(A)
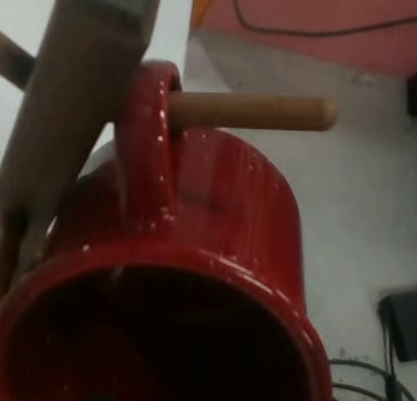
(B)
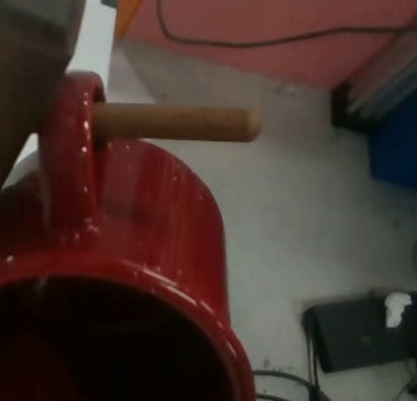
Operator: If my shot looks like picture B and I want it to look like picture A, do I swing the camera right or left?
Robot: left
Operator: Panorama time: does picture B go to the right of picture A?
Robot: yes
